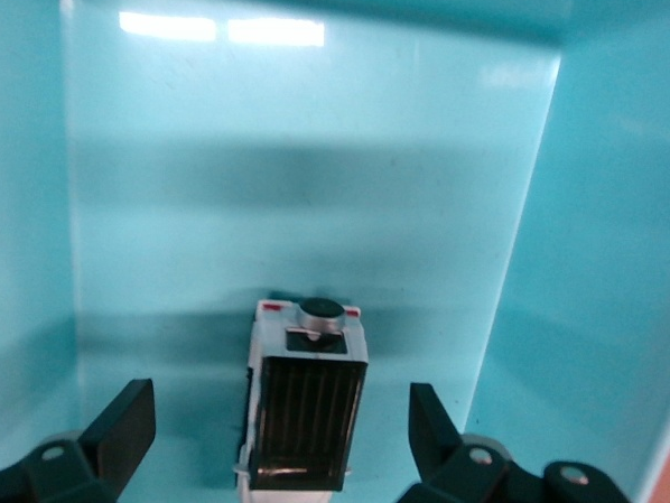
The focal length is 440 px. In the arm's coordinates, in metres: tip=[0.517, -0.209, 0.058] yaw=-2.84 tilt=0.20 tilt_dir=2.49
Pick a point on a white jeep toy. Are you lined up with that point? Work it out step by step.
White jeep toy: at (306, 400)
Spot straight below the gripper: (283, 372)
Error right in the image ≈ 0.009 m
Error up in the image ≈ -0.014 m
Image right, in the arm's axes = (cos(yaw), sin(yaw)) = (cos(-2.84), sin(-2.84)) = (-0.955, -0.297)
Image up, in the arm's axes = (-sin(yaw), cos(yaw)) = (0.297, -0.955)
Move = error right × image right + error up × image up = 0.009 × (-0.955, -0.297) + (-0.014) × (0.297, -0.955) = (-0.013, 0.011) m
Target = tip + move = (0.517, -0.209) + (-0.013, 0.011) = (0.504, -0.198) m
Distance to move = √((-0.013)² + 0.011²) = 0.017 m
Lined up (within 0.02 m)? 0.017 < 0.02, so yes
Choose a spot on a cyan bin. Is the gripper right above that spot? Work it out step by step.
Cyan bin: at (20, 189)
Spot straight below the gripper: (283, 372)
Error right in the image ≈ -0.094 m
Error up in the image ≈ 0.075 m
Image right, in the arm's axes = (cos(yaw), sin(yaw)) = (cos(-2.84), sin(-2.84)) = (-0.955, -0.297)
Image up, in the arm's axes = (-sin(yaw), cos(yaw)) = (0.297, -0.955)
Move = error right × image right + error up × image up = -0.094 × (-0.955, -0.297) + 0.075 × (0.297, -0.955) = (0.112, -0.044) m
Target = tip + move = (0.517, -0.209) + (0.112, -0.044) = (0.629, -0.253) m
Distance to move = √(0.112² + (-0.044)²) = 0.120 m
Lined up (within 0.02 m)? 0.120 ≥ 0.02, so no
